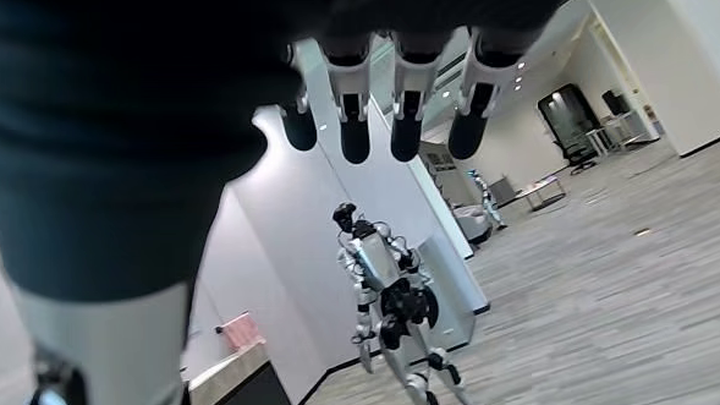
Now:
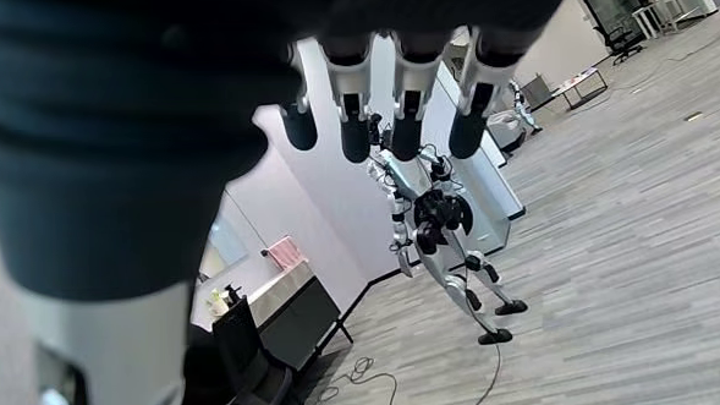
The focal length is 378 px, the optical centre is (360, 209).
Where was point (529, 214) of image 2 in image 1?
[494, 311]
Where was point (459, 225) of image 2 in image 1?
[423, 320]
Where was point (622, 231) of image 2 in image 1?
[580, 340]
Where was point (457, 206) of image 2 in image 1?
[424, 299]
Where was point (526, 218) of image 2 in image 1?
[490, 314]
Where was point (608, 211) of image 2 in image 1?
[566, 316]
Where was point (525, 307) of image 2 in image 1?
out of view
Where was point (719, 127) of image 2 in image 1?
[665, 245]
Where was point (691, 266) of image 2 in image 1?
[645, 383]
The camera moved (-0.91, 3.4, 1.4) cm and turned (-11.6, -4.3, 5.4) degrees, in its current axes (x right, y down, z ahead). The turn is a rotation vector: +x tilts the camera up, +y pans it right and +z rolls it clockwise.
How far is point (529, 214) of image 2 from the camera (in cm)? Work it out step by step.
Match in image 1: (494, 311)
Lens distortion: small
Without the rotation = (494, 311) rotated by (11.6, 4.3, -5.4) degrees = (528, 220)
Parallax in y = 220 − 214 = 6 px, too small to triangulate
Depth ≈ 215.5 cm
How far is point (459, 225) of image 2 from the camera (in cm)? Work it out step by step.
Match in image 1: (423, 320)
Lens distortion: small
Without the rotation = (423, 320) rotated by (11.6, 4.3, -5.4) degrees = (456, 234)
Parallax in y = 234 − 225 = 9 px, too small to triangulate
Depth ≈ 146.6 cm
